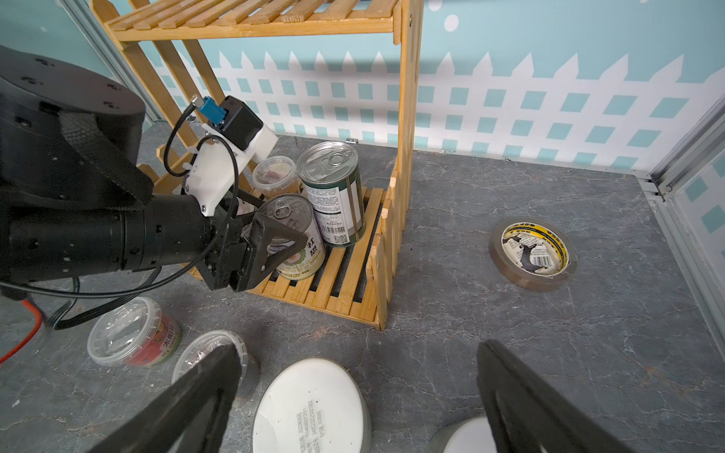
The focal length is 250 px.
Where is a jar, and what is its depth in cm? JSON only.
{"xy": [310, 408], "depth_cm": 19.6}
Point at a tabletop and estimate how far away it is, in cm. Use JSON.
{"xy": [509, 188], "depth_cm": 44.4}
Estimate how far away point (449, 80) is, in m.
0.47
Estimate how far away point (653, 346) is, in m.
0.28
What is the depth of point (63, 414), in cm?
29.9
